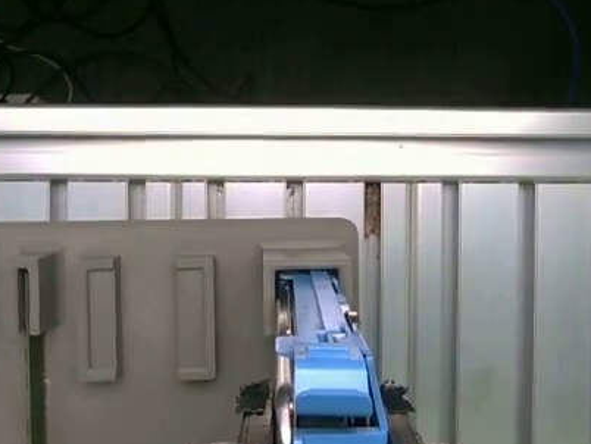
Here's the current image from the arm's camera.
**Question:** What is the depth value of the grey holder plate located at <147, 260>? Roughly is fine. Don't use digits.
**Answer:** eleven inches

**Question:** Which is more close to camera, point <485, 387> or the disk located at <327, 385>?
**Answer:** the disk located at <327, 385>

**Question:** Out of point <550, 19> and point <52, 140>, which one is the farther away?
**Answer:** point <550, 19>

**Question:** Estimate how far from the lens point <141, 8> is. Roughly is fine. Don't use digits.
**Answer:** forty-three inches

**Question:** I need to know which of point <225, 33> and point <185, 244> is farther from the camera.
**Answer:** point <225, 33>

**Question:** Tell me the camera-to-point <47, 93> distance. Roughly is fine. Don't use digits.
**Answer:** forty-three inches

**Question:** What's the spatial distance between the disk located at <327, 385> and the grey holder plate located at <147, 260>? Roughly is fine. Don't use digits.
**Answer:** seven inches

